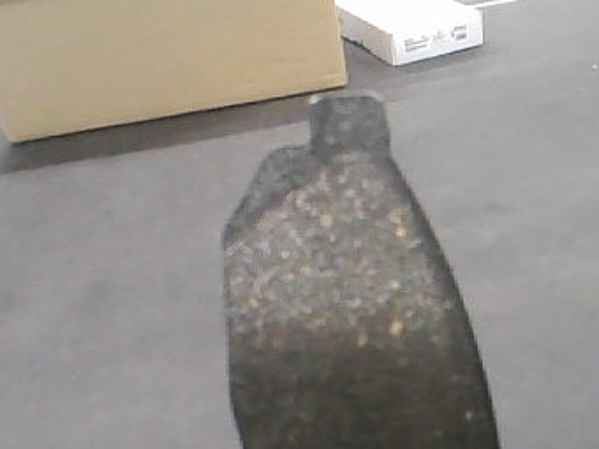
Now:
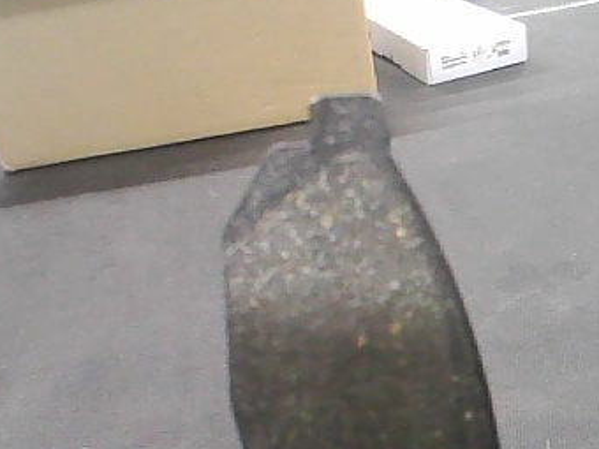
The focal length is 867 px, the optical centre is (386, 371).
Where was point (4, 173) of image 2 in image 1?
[10, 144]
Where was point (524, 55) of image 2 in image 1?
[479, 39]
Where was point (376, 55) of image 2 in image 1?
[346, 40]
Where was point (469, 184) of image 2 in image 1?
[421, 145]
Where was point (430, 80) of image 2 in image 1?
[395, 61]
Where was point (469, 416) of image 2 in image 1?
moved
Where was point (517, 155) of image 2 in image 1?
[465, 122]
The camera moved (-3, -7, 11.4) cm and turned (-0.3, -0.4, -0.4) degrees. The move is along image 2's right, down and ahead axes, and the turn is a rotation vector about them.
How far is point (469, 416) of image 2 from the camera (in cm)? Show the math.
In image 1: it moved, so can't triangulate
Depth: about 12.0 cm
